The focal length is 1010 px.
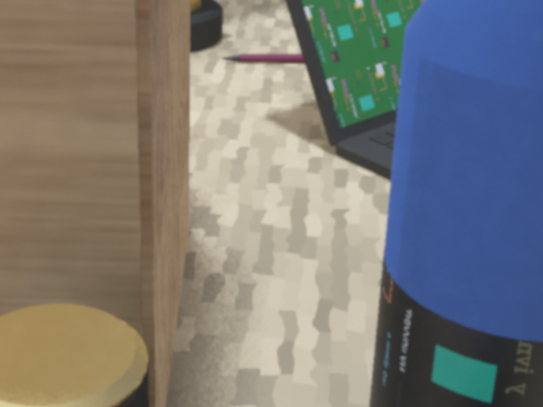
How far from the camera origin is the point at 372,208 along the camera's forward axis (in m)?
0.710

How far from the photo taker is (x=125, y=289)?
418mm

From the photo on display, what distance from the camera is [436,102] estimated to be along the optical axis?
0.287 meters

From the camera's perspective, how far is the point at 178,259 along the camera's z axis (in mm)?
574

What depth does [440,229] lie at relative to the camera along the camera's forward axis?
29.9 centimetres

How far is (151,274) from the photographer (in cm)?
41.9

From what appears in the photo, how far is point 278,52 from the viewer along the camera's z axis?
1.005 m
